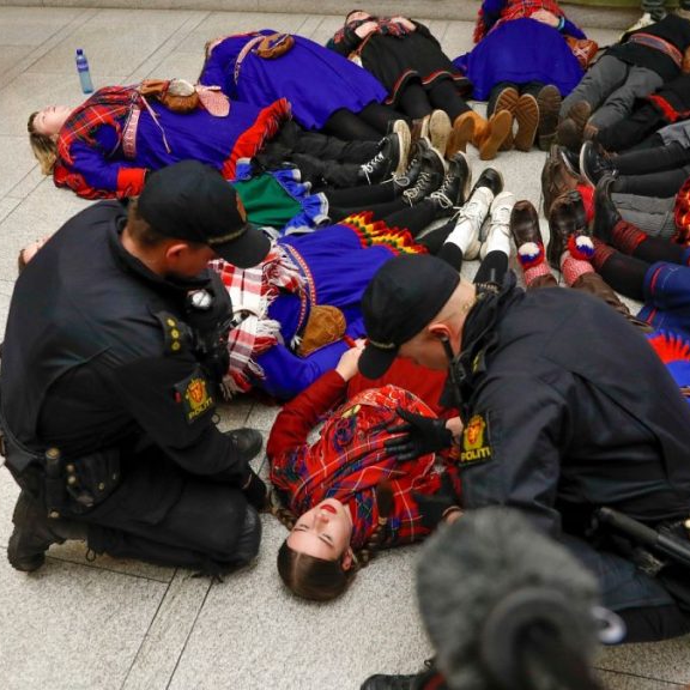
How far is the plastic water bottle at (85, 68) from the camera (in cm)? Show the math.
Edge pixels: (78, 48), (89, 94)
Actual size ≈ 29.1 cm
Size in the image = sqrt((89 - 78)^2 + (94 - 48)^2) = 47 px
Focal length ≈ 720 px
Depth = focal length * actual size / size in the image = 720 * 29.1 / 47 = 445.8 cm
